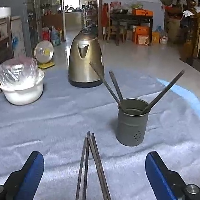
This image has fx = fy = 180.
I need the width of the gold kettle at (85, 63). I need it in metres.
0.138 metres.
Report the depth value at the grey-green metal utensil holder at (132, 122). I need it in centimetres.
41.2 centimetres.
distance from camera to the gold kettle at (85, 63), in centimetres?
69.6 centimetres.
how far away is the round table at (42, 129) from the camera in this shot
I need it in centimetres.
51.6 centimetres.
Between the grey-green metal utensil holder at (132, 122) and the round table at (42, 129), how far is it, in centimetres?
26.9 centimetres.
